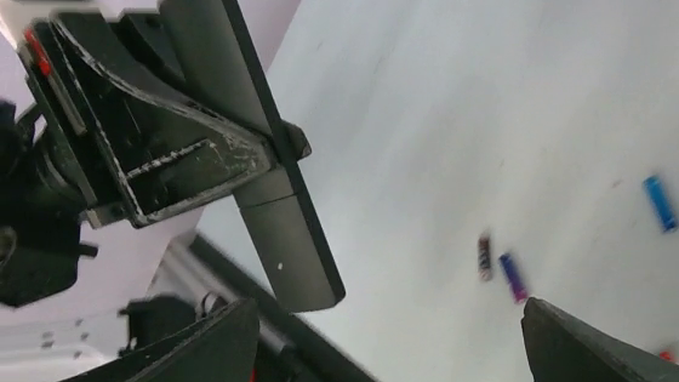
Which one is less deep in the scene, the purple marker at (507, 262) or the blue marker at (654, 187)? the blue marker
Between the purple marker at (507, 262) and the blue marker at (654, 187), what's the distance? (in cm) 12.4 centimetres
